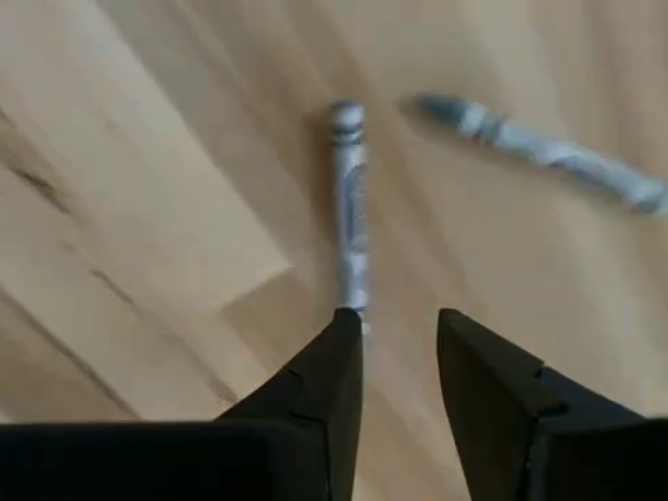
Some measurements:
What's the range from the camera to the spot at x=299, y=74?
0.136m.
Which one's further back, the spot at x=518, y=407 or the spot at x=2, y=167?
The spot at x=2, y=167.
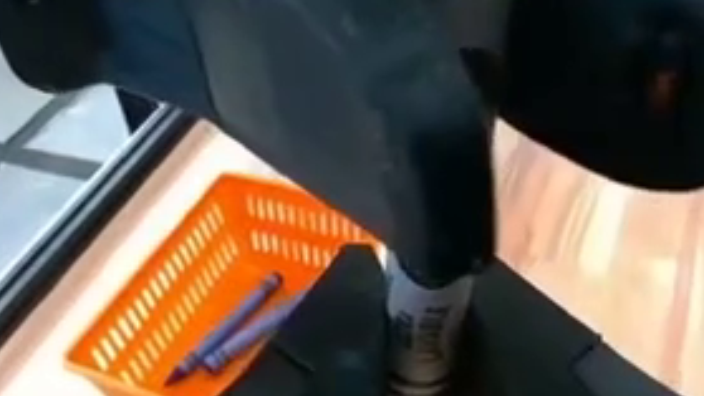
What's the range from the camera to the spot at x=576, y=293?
0.457m.
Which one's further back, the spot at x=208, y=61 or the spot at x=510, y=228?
The spot at x=510, y=228.
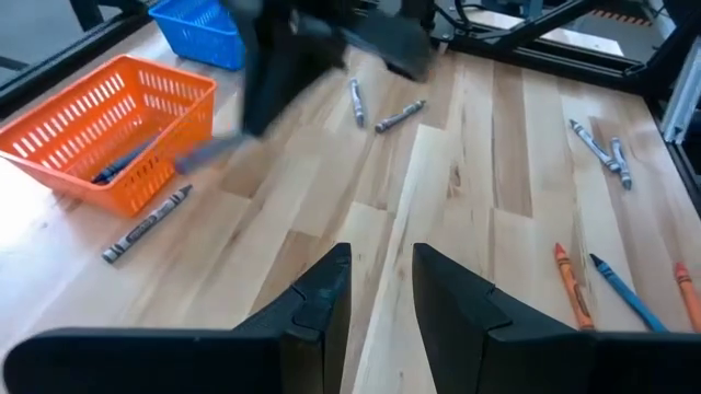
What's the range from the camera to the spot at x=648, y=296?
0.310m.
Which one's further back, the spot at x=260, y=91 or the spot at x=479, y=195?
The spot at x=479, y=195.
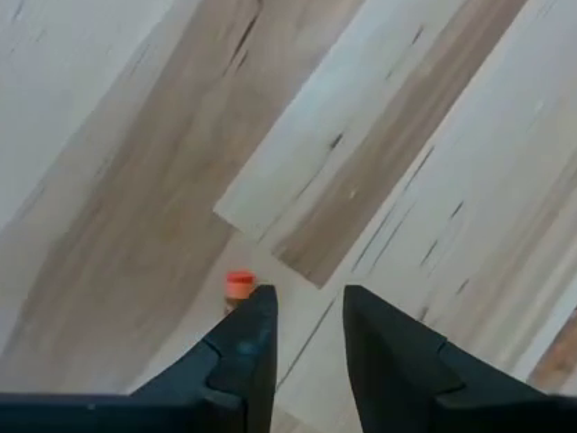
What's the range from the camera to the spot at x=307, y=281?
0.145m.
